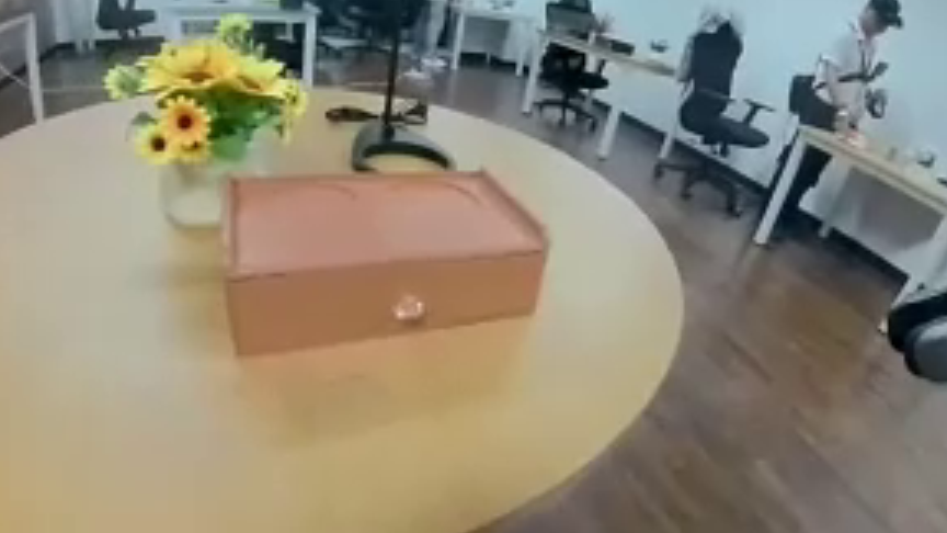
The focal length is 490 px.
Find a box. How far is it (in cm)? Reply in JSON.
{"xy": [379, 261], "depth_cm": 32.8}
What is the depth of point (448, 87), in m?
4.492
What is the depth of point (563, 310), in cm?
45.0
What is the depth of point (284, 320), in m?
0.311
